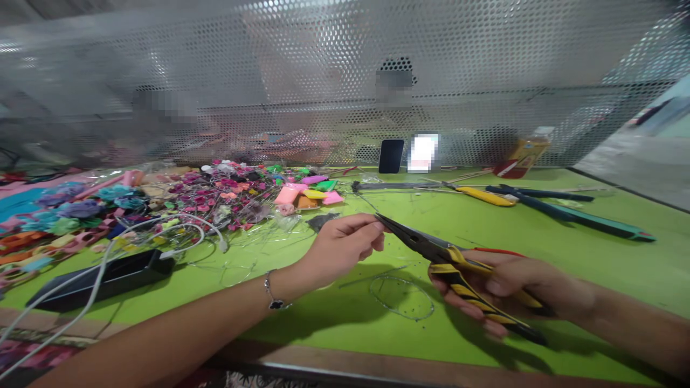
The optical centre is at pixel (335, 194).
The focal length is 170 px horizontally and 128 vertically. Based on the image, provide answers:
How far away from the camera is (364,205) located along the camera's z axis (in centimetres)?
44.4

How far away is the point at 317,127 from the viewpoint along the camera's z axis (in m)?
1.011

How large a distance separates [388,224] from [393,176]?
1.375 ft

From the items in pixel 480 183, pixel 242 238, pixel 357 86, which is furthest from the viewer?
pixel 357 86

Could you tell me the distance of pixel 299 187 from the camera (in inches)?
19.02

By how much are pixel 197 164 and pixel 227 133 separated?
0.295 m

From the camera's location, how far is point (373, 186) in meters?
0.525

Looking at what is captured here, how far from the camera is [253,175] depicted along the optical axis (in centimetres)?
46.5

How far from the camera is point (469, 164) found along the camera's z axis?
24.83 inches

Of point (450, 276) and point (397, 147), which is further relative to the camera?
point (397, 147)

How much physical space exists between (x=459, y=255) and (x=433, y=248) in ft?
0.088

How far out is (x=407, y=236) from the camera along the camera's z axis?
0.196 meters

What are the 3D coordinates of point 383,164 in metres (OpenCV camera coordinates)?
(0.166, -0.138, 0.583)

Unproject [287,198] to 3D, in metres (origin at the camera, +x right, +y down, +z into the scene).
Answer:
(-0.128, 0.016, 0.451)

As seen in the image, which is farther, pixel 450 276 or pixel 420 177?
pixel 420 177

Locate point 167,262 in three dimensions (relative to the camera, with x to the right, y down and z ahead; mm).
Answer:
(-320, 173, 323)

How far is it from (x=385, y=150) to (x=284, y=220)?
0.428m

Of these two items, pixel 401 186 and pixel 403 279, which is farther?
pixel 401 186

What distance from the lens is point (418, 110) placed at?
96.3 centimetres

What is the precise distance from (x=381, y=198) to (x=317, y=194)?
17.5 centimetres

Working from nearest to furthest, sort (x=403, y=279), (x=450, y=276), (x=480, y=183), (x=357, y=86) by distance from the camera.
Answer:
1. (x=450, y=276)
2. (x=403, y=279)
3. (x=480, y=183)
4. (x=357, y=86)

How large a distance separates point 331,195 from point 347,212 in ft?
0.257

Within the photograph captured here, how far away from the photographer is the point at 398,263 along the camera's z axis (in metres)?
0.286
